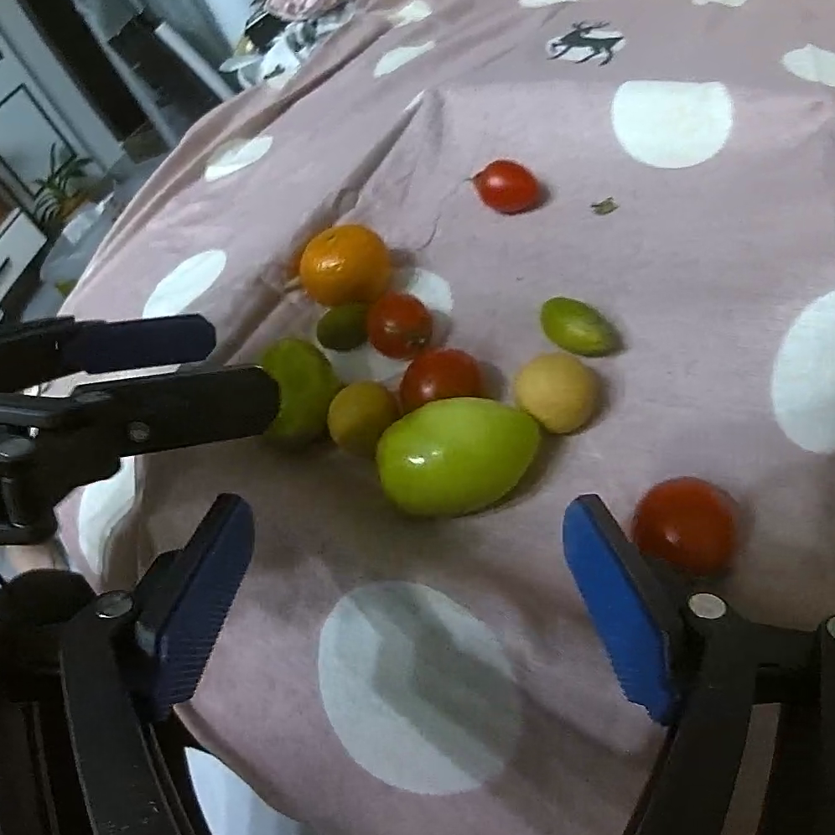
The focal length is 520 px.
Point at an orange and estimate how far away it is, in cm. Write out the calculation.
Location: (348, 261)
Edge pixels: (298, 270), (390, 259)
Span in the image = sqrt((390 - 298)**2 + (270 - 259)**2) = 93 px
True span ~ 4.4 cm
Depth = focal length * true span / span in the image = 520 * 4.4 / 93 = 24.6 cm
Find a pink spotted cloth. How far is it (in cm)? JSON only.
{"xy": [678, 28], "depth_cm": 32.6}
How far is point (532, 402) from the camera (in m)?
0.163
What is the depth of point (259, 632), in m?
0.155
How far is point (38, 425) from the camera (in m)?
0.090
